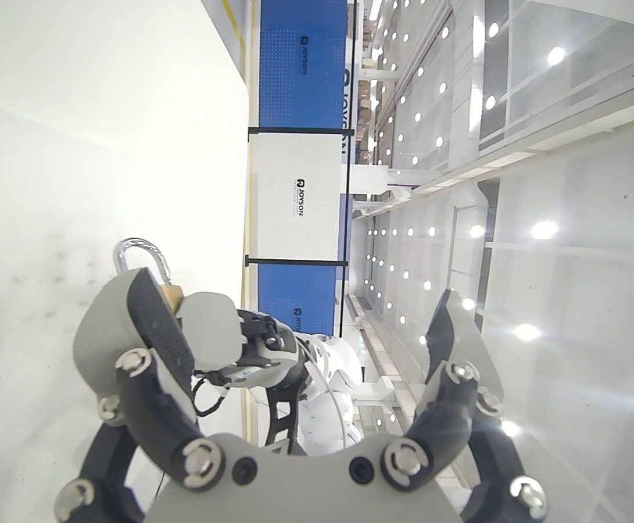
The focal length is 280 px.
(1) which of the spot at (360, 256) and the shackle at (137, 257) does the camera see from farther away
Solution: The spot at (360, 256)
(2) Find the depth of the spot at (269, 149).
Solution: About 3.01 metres
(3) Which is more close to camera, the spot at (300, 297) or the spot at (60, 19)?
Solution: The spot at (60, 19)
